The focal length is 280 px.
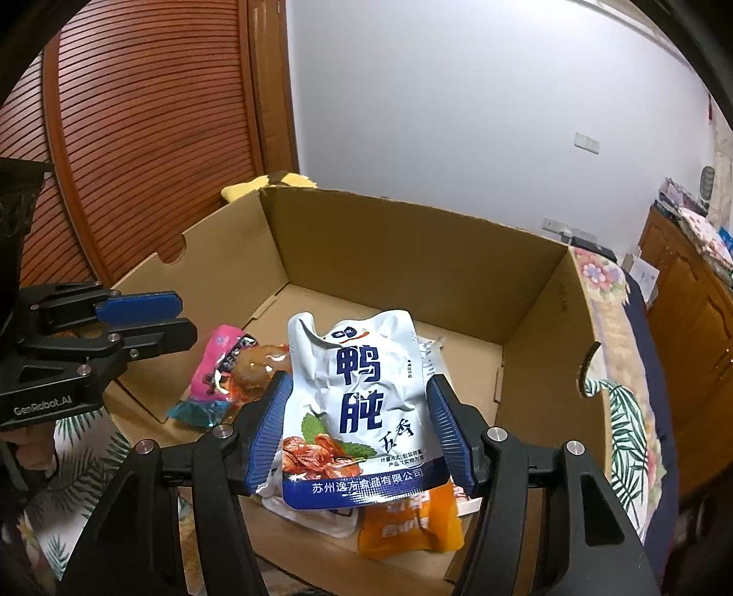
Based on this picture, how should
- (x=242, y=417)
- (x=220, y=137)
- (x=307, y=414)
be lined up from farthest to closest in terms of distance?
(x=220, y=137)
(x=307, y=414)
(x=242, y=417)

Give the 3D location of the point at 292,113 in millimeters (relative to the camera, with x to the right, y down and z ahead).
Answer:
(-475, -1366, 1657)

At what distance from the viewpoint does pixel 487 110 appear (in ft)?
4.022

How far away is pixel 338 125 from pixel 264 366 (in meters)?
1.908

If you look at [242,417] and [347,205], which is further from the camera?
[347,205]

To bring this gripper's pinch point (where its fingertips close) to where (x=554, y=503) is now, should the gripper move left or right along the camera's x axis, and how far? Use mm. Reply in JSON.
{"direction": "right", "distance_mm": 54}

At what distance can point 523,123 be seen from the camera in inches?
46.40

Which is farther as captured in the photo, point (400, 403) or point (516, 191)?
point (516, 191)

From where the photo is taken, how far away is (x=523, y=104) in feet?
3.603

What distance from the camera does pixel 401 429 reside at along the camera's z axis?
4.18 inches

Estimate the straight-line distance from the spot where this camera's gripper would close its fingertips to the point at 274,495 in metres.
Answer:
0.122

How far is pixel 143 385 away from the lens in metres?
0.181

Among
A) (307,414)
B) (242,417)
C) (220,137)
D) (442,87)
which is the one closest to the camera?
(242,417)

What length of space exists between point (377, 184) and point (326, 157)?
42.8cm

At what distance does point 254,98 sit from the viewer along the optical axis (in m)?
0.782

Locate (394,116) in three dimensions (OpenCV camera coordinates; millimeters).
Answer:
(223, -1170, 1476)

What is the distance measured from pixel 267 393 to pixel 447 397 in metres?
0.067

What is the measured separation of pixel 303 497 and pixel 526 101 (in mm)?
1852

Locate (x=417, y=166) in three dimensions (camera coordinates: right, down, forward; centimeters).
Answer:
(38.1, -89.2, 165.4)

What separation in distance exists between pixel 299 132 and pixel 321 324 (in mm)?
2000

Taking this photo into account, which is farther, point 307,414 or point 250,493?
point 307,414

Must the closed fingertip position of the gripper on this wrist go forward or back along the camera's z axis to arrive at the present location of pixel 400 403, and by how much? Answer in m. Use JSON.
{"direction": "back", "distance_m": 0.020}

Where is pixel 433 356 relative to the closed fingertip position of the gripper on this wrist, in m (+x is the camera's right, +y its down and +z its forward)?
(0.062, 0.008, 0.101)

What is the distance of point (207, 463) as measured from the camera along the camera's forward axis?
60 mm

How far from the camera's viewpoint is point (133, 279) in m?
0.169

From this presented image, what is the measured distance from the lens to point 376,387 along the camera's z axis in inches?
4.25

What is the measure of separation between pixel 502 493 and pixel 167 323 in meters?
0.157
